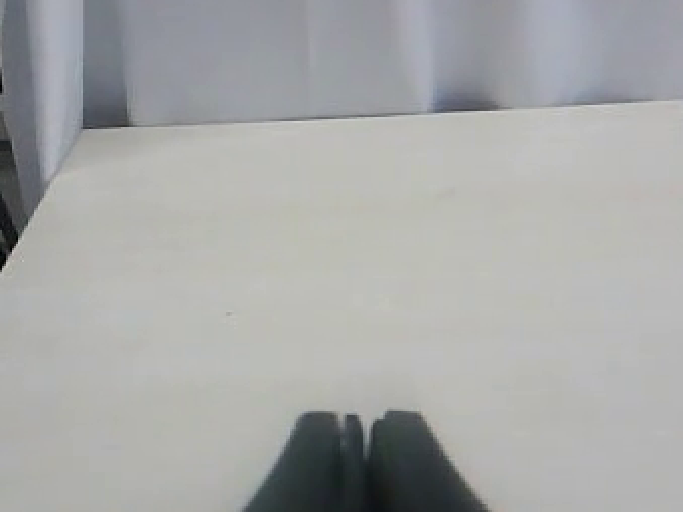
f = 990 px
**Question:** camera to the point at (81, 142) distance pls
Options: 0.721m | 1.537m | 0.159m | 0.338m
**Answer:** 0.721m

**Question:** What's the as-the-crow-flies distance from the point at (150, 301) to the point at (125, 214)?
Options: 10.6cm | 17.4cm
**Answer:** 10.6cm

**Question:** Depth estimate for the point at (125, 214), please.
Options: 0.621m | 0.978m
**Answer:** 0.621m

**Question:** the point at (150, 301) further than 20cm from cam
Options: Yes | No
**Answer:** Yes

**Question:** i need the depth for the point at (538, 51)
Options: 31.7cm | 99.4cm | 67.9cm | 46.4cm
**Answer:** 67.9cm

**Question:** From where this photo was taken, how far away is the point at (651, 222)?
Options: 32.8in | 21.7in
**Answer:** 21.7in

